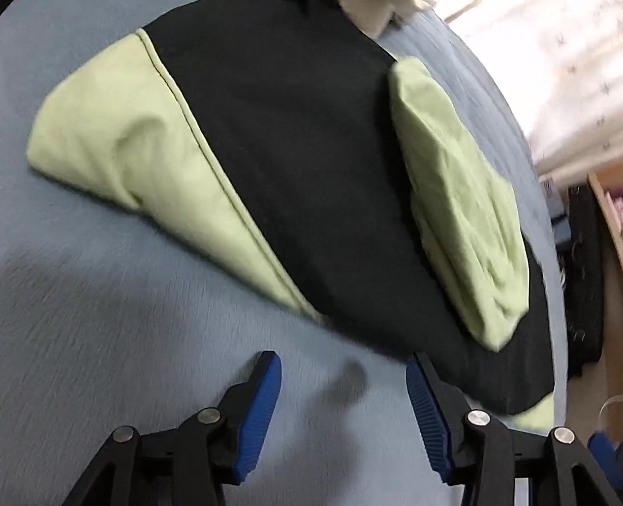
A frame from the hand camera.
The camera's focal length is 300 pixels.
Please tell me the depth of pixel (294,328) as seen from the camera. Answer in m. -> 0.110 meters
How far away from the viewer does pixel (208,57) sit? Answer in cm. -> 11.7 centimeters
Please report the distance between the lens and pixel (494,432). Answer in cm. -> 5.6 centimeters
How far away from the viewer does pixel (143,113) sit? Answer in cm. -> 9.2 centimeters
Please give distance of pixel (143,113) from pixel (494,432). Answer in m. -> 0.151 meters
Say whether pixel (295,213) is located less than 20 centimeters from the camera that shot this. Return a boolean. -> true
